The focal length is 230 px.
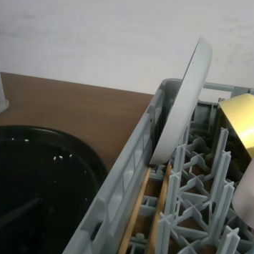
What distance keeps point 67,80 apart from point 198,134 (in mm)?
441

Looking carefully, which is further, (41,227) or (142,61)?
(142,61)

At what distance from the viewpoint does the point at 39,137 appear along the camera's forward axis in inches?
17.29

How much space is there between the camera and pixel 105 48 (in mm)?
627

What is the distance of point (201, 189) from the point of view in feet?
1.019

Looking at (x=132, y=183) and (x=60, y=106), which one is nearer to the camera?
(x=132, y=183)

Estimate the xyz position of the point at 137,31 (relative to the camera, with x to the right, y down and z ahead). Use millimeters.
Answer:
(28, -236, 576)

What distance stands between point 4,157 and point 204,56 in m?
0.348

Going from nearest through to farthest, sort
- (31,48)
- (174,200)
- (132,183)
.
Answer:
(174,200) < (132,183) < (31,48)

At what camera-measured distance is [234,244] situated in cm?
16.6

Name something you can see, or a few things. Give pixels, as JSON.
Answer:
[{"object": "chopsticks", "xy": [159, 205]}]

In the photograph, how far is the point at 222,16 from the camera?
493mm

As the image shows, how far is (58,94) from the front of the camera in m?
0.636

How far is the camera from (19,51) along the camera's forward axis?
72.3 centimetres

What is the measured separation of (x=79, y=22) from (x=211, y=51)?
44.2 centimetres

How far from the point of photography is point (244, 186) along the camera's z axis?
0.249 m

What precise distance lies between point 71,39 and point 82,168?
0.414 meters

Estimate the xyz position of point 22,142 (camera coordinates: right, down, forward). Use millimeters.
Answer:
(-182, 27, 439)
